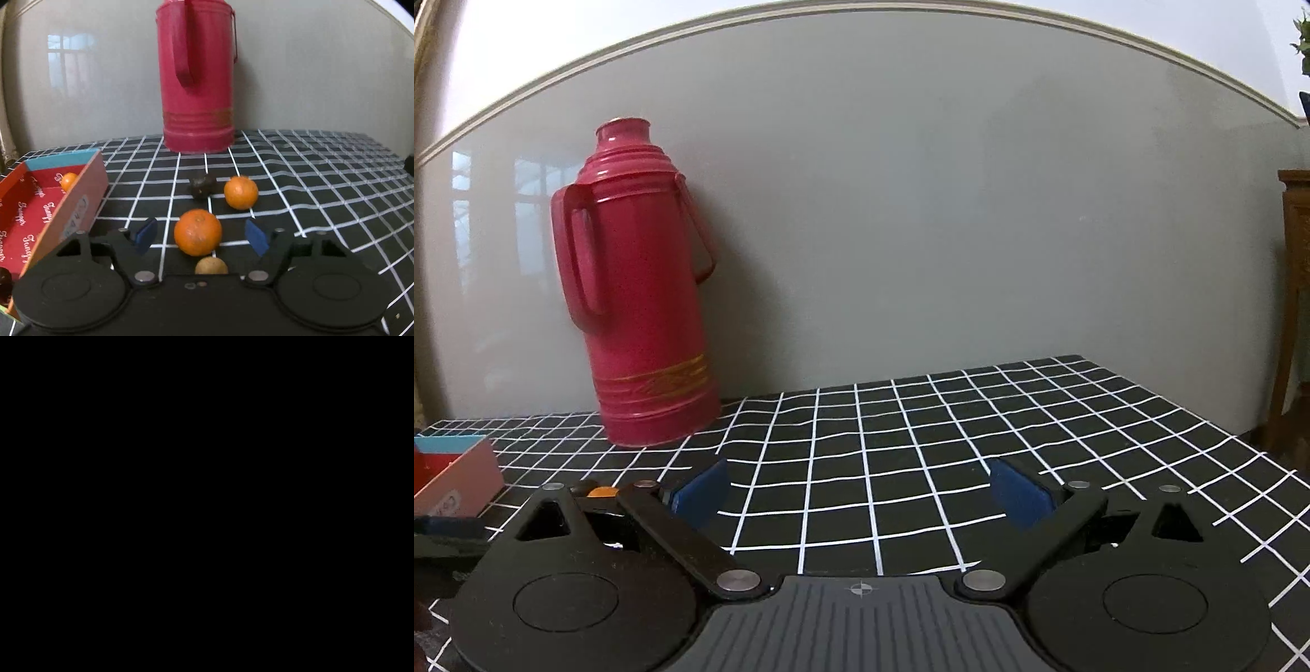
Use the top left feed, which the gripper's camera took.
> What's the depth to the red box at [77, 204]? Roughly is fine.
About 16 cm
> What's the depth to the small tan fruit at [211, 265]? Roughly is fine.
About 13 cm
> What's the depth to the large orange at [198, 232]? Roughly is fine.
About 15 cm
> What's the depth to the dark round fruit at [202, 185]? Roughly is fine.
About 22 cm
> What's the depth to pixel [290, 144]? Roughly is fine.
About 38 cm
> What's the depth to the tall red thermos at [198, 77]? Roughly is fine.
About 28 cm
